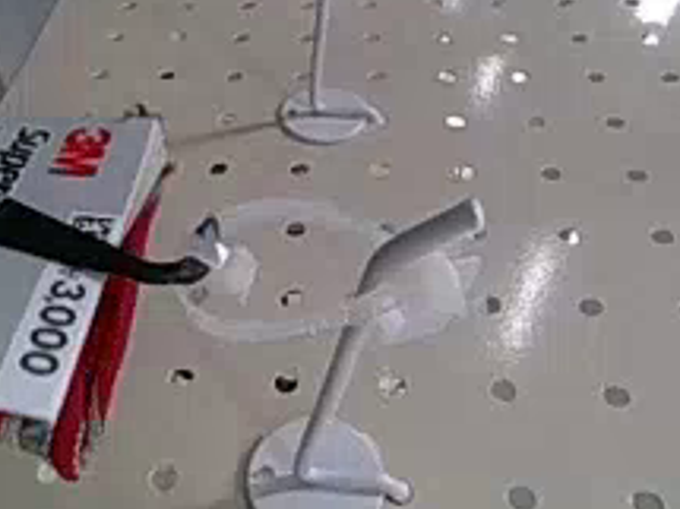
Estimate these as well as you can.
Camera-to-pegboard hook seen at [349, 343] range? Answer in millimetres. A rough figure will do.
117
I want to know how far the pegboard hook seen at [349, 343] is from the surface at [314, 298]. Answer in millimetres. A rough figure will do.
90
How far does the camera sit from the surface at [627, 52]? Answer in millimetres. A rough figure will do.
298
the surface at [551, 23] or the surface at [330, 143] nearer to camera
surface at [330, 143]
